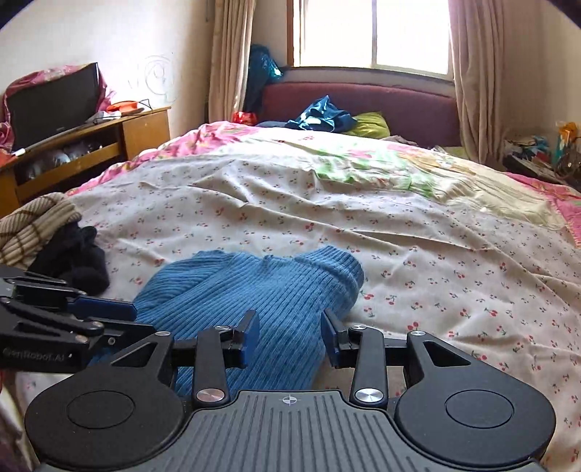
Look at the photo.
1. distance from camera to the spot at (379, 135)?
166.2 cm
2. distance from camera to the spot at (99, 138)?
109.1 cm
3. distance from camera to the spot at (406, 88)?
171.4 cm
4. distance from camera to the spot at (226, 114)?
211.1 cm
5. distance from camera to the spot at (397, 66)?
170.3 cm
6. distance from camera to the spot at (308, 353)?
18.7 cm
